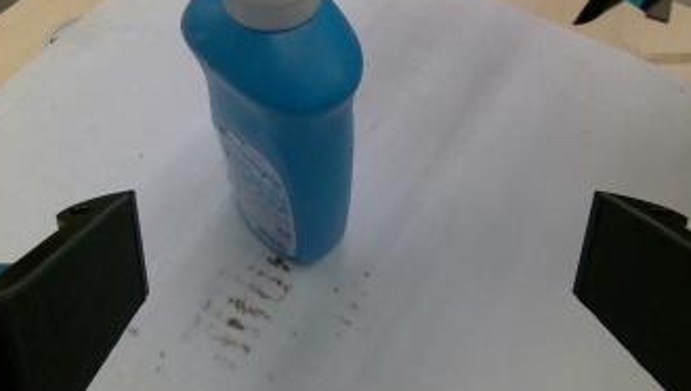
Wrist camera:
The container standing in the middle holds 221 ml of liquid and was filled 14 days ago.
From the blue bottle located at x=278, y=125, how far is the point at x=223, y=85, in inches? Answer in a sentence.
The Euclidean distance from the blue bottle located at x=278, y=125 to the point at x=223, y=85 measures 1.0 in.
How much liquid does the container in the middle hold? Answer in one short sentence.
It holds 221 ml of liquid.
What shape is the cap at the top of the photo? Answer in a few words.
Round, like a short cylinder
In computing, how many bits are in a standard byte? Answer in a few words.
Eight bits
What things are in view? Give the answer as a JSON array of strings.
["blue bottle", "white surface", "brown marks", "black gripper fingers"]
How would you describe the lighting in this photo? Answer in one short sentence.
The lighting is rather dim and soft, with faint shadows.
